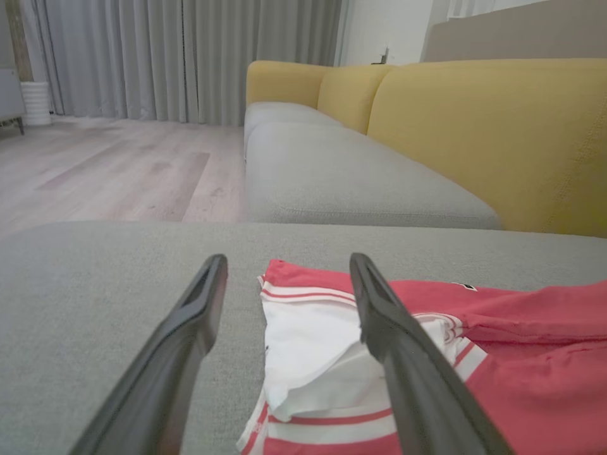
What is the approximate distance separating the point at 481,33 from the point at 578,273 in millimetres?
1296

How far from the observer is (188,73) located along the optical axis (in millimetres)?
3246

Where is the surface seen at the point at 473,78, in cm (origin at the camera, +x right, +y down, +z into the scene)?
(49.1, -43.2, 91.9)

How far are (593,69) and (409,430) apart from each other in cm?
85.9

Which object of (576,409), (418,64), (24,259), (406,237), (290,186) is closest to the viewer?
(576,409)

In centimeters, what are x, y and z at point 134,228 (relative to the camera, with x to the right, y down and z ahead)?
(-21.9, 0.1, 38.7)

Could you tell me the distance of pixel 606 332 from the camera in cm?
25.2

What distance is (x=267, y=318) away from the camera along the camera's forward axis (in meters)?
0.238

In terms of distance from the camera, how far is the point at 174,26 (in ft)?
9.998

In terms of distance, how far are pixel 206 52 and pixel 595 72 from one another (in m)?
3.395

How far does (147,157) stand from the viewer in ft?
6.553

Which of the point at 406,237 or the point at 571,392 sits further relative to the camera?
the point at 406,237

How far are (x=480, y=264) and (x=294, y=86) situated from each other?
2.604 metres

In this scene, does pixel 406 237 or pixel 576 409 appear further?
pixel 406 237

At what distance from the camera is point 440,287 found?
0.932 ft

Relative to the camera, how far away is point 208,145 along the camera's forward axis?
2.524 metres

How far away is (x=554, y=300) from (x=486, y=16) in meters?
1.424

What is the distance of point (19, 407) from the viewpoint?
0.533ft

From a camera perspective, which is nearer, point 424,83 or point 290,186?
point 290,186

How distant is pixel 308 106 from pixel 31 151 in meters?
1.957

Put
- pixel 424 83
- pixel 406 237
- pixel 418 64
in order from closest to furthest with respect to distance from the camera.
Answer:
pixel 406 237 → pixel 424 83 → pixel 418 64

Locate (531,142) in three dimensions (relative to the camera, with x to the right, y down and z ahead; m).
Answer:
(0.505, -0.189, 0.700)

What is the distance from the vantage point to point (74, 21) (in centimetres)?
286.0
